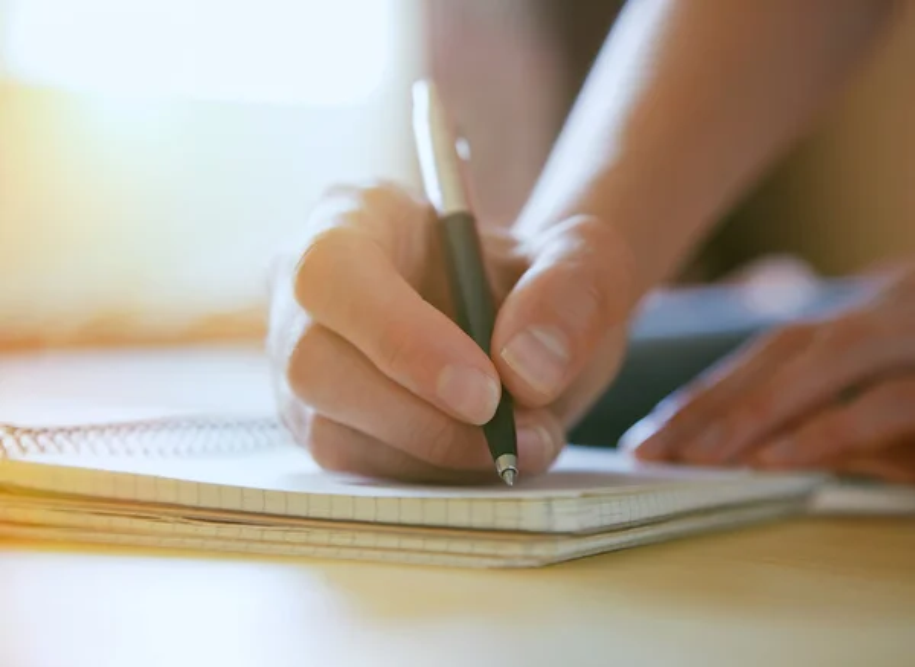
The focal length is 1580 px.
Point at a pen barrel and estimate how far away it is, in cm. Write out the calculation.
Pixel: (476, 310)
Edge pixels: (455, 212), (507, 451)
Size in the image = √((507 - 455)² + (451 - 212)²) = 245 px
Physical size ≈ 7.5 cm
Distance = focal length × physical size / size in the image = 1580 × 7.5 / 245 = 48.4 cm
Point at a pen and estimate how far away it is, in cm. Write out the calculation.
Pixel: (462, 255)
Edge pixels: (423, 81), (511, 484)
Size in the image = √((511 - 423)² + (484 - 81)²) = 412 px
Physical size ≈ 13.1 cm
Distance = focal length × physical size / size in the image = 1580 × 13.1 / 412 = 50.2 cm
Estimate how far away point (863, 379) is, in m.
0.606
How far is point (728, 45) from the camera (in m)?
0.623
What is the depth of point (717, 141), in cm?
62.8
